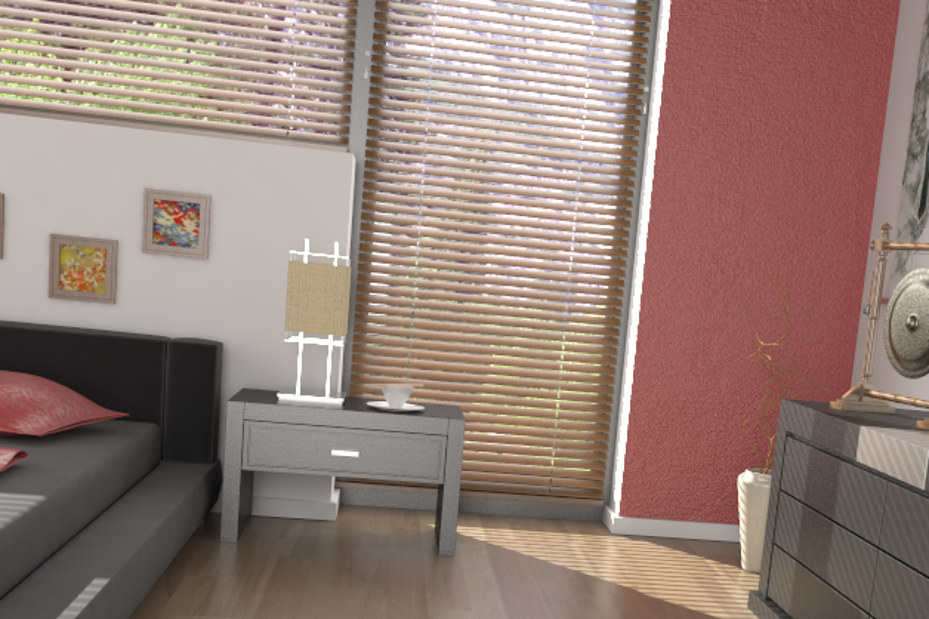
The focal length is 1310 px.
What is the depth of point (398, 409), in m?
4.072
